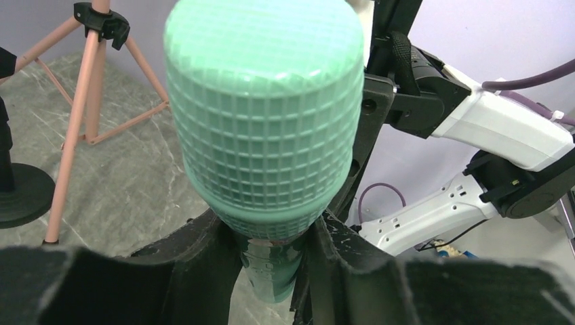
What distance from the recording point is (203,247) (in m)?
0.080

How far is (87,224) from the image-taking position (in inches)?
17.84

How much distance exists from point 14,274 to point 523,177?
1.490 ft

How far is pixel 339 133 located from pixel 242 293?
0.495 meters

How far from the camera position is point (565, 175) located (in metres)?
0.329

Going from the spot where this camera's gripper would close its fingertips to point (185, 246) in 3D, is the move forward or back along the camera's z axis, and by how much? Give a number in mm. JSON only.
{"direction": "back", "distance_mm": 68}

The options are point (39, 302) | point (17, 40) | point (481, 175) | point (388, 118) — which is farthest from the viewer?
point (17, 40)

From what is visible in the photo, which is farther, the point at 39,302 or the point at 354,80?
the point at 354,80

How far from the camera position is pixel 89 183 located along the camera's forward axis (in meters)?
0.499

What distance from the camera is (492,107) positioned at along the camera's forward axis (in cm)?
27.5

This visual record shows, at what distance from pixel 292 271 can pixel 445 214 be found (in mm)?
359

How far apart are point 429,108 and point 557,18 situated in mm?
473

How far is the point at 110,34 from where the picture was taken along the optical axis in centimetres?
37.9

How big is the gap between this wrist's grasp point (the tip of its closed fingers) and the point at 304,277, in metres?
0.044

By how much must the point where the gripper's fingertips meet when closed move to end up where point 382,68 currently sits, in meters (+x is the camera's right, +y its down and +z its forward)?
(0.084, -0.095, 0.086)

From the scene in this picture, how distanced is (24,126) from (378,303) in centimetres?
67.4

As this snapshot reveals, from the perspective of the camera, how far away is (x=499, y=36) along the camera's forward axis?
20.71 inches

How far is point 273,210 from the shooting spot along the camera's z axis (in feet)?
0.242

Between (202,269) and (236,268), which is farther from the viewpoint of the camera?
(236,268)

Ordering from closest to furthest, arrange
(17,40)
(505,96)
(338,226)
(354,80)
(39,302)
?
(39,302) → (354,80) → (338,226) → (505,96) → (17,40)

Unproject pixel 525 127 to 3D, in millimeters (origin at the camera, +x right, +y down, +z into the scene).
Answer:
(246, -38, 298)

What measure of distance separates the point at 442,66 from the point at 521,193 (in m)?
0.205

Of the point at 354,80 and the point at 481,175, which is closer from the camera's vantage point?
the point at 354,80

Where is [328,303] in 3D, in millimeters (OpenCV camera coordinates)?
(10, 33, 70)

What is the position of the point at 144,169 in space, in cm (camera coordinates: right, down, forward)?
(-27.8, 1.0, 56.9)

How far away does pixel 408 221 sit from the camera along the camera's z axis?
448 mm

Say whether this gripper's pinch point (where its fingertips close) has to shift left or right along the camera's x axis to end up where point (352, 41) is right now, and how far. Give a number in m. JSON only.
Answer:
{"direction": "right", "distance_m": 0.019}
